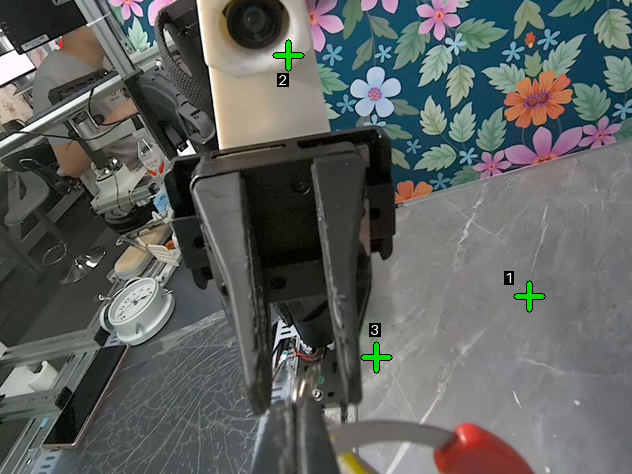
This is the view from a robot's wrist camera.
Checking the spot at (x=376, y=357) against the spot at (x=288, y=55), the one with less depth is the spot at (x=288, y=55).
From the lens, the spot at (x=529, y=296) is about 21 inches away.
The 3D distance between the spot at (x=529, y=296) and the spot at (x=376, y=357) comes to 8 inches.
